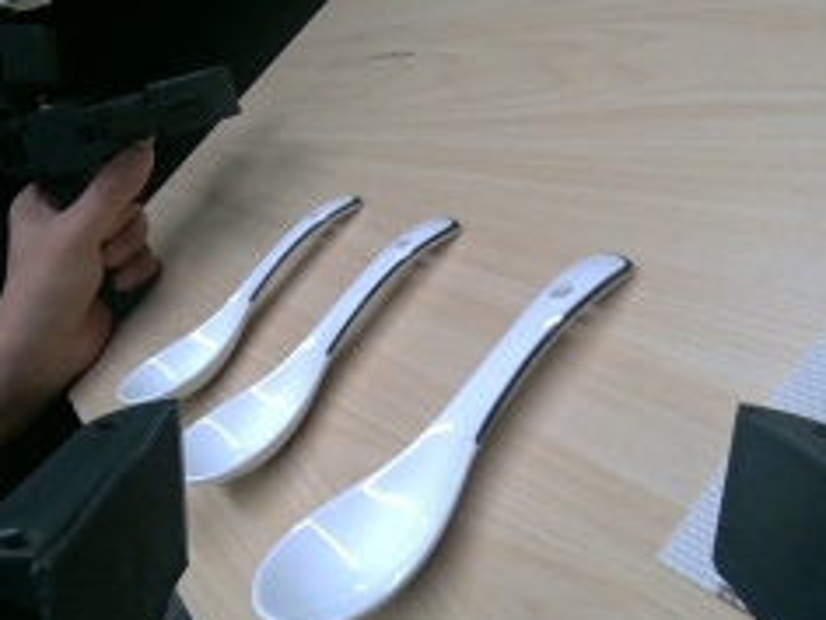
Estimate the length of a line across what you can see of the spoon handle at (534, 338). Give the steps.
Physical size ≈ 6.8 cm
Edge pixels: (453, 430), (612, 252)
Size in the image = √((612 − 453)² + (430 − 252)²) = 239 px
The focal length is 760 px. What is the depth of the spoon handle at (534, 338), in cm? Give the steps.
Depth = focal length × physical size ÷ size in the image = 760 × 6.8 ÷ 239 = 21.6 cm
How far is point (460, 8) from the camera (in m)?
0.407
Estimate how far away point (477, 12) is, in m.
0.387
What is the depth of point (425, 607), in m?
0.185
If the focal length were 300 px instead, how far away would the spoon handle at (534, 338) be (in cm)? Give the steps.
Depth = focal length × physical size ÷ size in the image = 300 × 6.8 ÷ 239 = 8.5 cm
